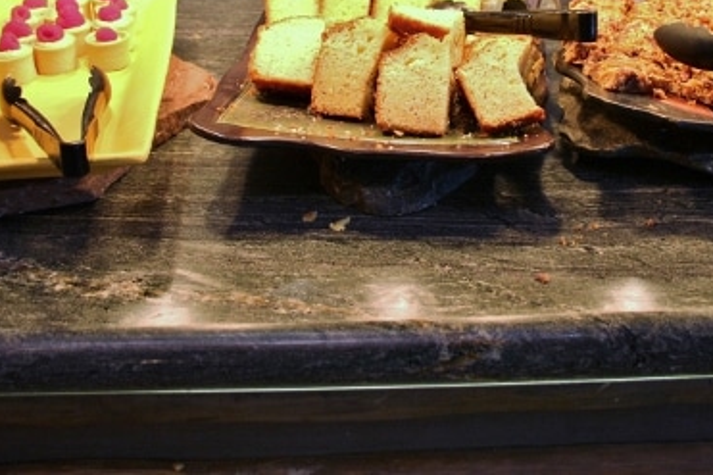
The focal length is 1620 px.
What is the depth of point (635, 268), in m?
1.423
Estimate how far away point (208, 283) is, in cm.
141.3
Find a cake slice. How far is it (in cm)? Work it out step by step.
Pixel: (348, 68)
Edges: (331, 116), (368, 18)
Apparent size = √((368 − 331)² + (116 − 18)²) = 105 px
Real size ≈ 10.0 cm
Distance = focal length × real size / apparent size = 1620 × 10.0 / 105 = 154.3 cm
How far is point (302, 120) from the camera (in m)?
1.523
